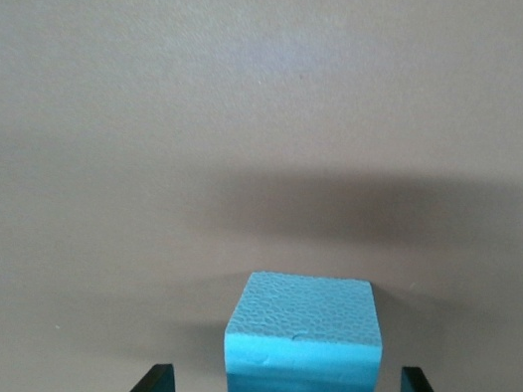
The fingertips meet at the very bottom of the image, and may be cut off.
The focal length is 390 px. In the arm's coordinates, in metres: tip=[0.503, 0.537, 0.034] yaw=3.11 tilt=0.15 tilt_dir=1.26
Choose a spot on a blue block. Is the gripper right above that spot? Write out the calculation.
Blue block: pixel (303, 384)
Going straight down, the gripper lands at: (291, 375)
Offset right in the picture ≈ 0.006 m
Offset up in the picture ≈ 0.008 m, after correcting for the viewing angle (in raw pixels, the point is below the landing spot)
Picture right, in the arm's axes = (cos(yaw), sin(yaw)) = (cos(3.11), sin(3.11)) = (-1.000, 0.032)
Picture up, in the arm's axes = (-sin(yaw), cos(yaw)) = (-0.032, -1.000)
Move = offset right × picture right + offset up × picture up = 0.006 × (-1.000, 0.032) + 0.008 × (-0.032, -1.000) = (-0.006, -0.008) m
New position = tip + move = (0.503, 0.537) + (-0.006, -0.008) = (0.497, 0.529) m
Length of the move = √((-0.006)² + (-0.008)²) = 0.010 m
Lined up (within 0.02 m)? 0.010 < 0.02, so yes
